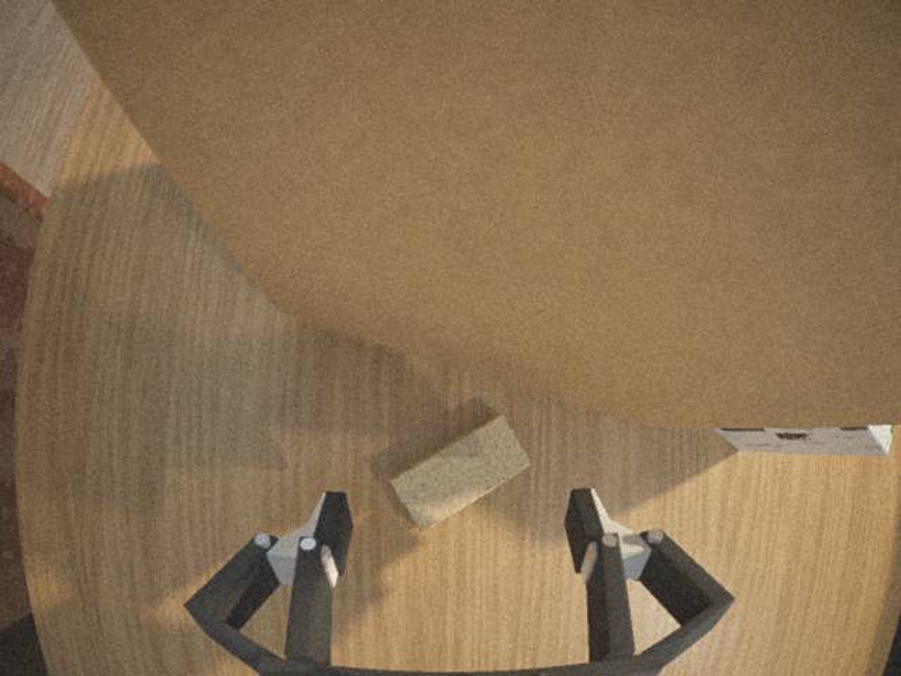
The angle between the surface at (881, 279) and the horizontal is 90 degrees.
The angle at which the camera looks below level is 76 degrees.
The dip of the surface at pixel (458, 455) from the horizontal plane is 0 degrees.
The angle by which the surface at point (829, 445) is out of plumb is 0 degrees.
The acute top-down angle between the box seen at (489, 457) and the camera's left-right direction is 30 degrees.
